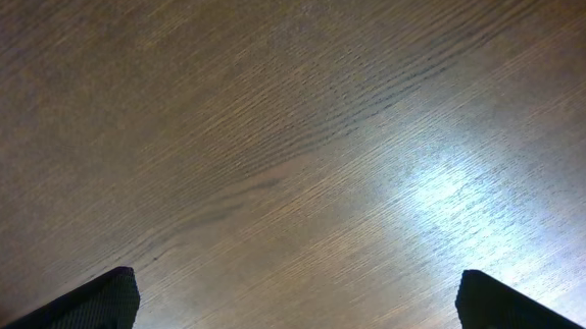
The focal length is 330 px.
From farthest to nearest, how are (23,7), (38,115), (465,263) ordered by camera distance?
(465,263) → (38,115) → (23,7)

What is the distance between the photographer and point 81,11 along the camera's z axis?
0.714ft

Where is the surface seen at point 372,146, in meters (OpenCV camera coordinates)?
(0.064, -0.015, 0.268)

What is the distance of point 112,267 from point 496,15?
367 millimetres

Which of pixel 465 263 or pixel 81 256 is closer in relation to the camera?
pixel 81 256

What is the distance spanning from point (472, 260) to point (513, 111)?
145 millimetres

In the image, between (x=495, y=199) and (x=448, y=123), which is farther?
(x=495, y=199)

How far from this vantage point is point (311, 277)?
1.002ft

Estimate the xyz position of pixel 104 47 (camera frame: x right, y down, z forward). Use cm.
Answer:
(-12.8, -8.0, 22.6)

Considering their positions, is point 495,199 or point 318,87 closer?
point 318,87

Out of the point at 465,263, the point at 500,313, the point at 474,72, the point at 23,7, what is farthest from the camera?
the point at 465,263

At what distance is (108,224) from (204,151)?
101 mm

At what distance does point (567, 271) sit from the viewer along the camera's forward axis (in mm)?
335

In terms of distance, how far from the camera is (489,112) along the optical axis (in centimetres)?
26.9

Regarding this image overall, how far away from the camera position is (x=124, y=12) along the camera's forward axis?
0.22 metres

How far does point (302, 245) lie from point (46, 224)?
0.21 meters

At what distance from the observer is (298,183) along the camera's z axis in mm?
273

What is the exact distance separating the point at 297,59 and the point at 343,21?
0.04m

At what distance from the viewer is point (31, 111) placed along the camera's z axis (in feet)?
0.77

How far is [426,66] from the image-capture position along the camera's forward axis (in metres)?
0.25

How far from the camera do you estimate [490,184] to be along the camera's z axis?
0.29m

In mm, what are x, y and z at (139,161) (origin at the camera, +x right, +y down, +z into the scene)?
(-117, -2, 254)

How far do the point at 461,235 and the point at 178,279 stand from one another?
0.860ft
